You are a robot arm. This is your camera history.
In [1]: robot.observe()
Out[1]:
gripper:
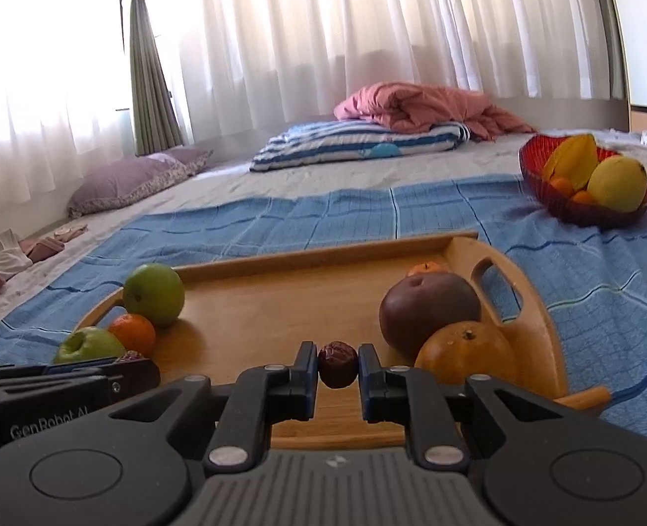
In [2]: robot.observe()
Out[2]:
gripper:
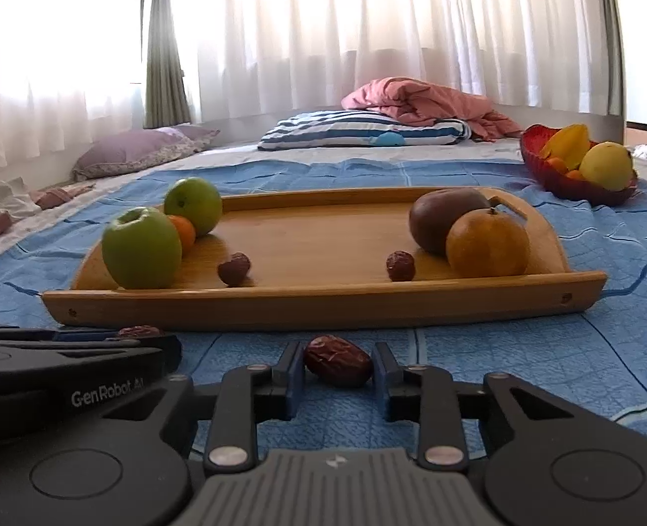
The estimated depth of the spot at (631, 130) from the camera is 45.7 inches.
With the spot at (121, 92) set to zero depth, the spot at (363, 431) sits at -50.2 inches.
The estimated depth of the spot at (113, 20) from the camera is 51.6 inches.
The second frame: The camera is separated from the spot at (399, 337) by 7.6 inches.
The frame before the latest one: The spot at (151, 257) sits 19.7 inches from the camera.
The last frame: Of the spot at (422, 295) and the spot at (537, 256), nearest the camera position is the spot at (422, 295).
